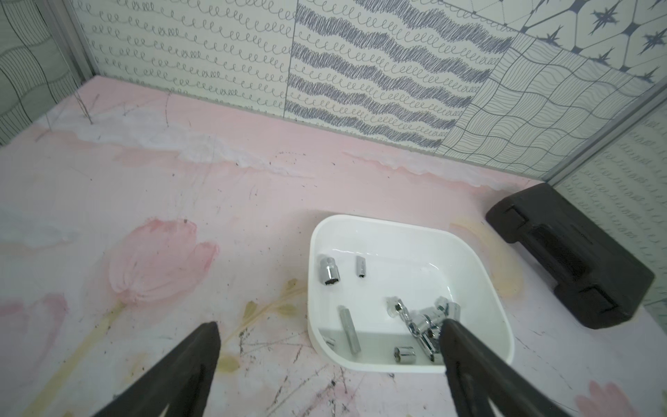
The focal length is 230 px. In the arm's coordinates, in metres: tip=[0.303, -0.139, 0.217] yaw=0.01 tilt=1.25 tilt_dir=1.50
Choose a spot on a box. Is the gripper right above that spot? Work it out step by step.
Box: at (314, 252)
Spot straight below the gripper: (281, 400)
Error right in the image ≈ 0.013 m
Error up in the image ≈ 0.120 m
Image right, in the arm's axes = (cos(yaw), sin(yaw)) = (cos(0.01), sin(0.01)) = (1.000, 0.010)
Image up, in the arm's axes = (-sin(yaw), cos(yaw)) = (-0.010, 1.000)
Move = error right · image right + error up · image up = 0.013 · (1.000, 0.010) + 0.120 · (-0.010, 1.000) = (0.012, 0.120) m
New position = tip + move = (0.303, -0.139) + (0.012, 0.120) = (0.315, -0.019) m
Length of the move = √(0.012² + 0.120²) = 0.121 m
Lined up (within 0.02 m)? 0.121 ≥ 0.02, so no
